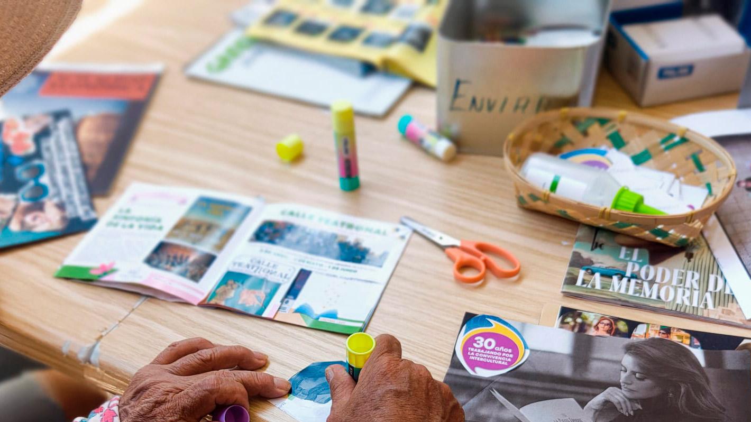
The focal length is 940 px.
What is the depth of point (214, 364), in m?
0.775
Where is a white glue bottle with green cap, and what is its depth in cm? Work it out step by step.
Position in the image: (582, 184)
Endpoints: (523, 163), (664, 213)
Size in the image = sqrt((664 - 523)^2 + (213 - 163)^2) = 150 px
Physical size ≈ 14.2 cm
Depth = focal length * physical size / size in the image = 940 * 14.2 / 150 = 89.0 cm
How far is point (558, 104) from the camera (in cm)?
96.8
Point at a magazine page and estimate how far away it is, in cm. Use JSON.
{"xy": [622, 410], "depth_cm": 74.3}
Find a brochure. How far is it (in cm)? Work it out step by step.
Position in the image: (242, 255)
Endpoints: (84, 238), (392, 271)
Size in the image = sqrt((392 - 84)^2 + (271 - 238)^2) = 310 px
Physical size ≈ 29.2 cm
Depth = focal length * physical size / size in the image = 940 * 29.2 / 310 = 88.5 cm
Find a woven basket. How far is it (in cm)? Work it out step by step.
Position in the image: (641, 150)
Endpoints: (504, 143), (730, 187)
Size in the image = sqrt((730 - 504)^2 + (187 - 143)^2) = 230 px
Physical size ≈ 23.0 cm
Depth = focal length * physical size / size in the image = 940 * 23.0 / 230 = 94.0 cm
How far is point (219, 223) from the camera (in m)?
0.921
